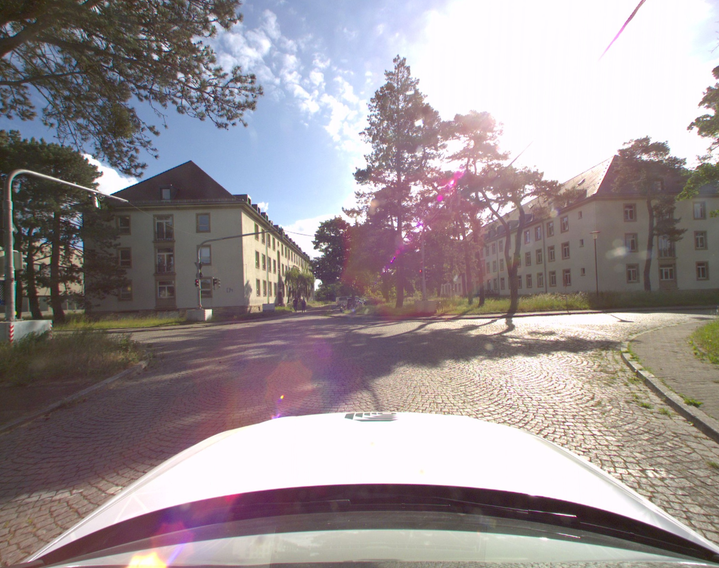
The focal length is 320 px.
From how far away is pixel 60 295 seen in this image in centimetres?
2706

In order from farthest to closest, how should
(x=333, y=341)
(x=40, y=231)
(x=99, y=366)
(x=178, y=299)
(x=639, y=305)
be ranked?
(x=178, y=299)
(x=40, y=231)
(x=639, y=305)
(x=333, y=341)
(x=99, y=366)

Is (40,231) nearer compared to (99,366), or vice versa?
(99,366)

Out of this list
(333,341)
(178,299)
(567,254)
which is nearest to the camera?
(333,341)

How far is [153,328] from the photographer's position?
2183cm

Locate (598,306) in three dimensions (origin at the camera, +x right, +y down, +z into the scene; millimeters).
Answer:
(16966, 1604, 21955)

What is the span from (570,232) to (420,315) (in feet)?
98.6

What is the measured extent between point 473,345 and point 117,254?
38728 mm

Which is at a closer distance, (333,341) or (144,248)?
(333,341)

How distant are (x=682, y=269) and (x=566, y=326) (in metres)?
36.5

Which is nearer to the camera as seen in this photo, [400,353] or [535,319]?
[400,353]

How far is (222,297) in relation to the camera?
34323 mm

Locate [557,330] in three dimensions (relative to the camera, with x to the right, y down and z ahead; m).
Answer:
(7.67, 1.79, 11.99)

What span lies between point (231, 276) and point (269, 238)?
43.9 feet

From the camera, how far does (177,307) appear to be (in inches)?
1346

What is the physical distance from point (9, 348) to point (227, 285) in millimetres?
25830

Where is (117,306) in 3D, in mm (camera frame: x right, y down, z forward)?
(-25604, 2354, 34072)

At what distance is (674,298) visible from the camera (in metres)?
22.9

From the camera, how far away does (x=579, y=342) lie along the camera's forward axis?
9.38 meters

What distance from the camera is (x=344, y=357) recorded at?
7943 millimetres

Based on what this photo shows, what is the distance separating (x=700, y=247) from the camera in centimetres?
3609

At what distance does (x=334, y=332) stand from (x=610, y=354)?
9647mm

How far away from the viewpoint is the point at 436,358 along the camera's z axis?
296 inches
